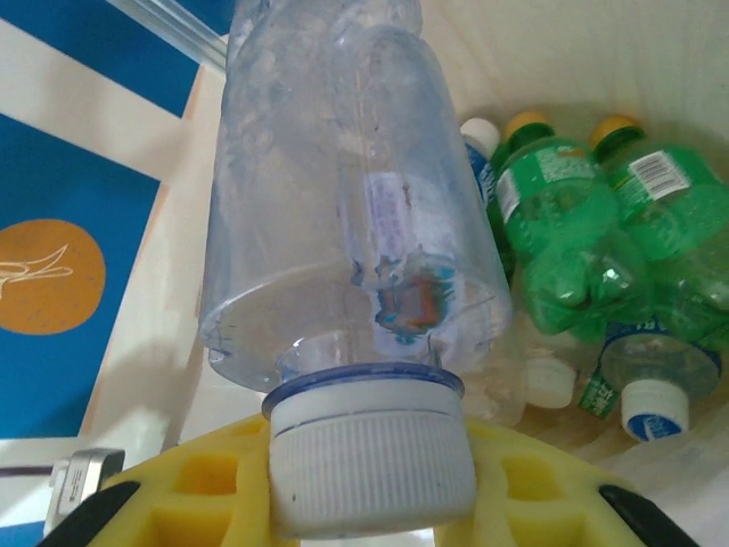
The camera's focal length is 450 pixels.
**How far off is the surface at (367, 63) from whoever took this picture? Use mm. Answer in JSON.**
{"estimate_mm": 101}

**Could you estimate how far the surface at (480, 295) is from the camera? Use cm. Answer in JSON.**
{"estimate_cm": 8.9}

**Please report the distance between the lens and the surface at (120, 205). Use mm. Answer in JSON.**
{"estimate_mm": 673}

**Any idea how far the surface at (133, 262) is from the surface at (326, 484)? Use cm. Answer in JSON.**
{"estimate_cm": 73.2}

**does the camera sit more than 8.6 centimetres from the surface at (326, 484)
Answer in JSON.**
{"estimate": false}

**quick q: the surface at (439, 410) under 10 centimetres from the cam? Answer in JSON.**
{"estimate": true}

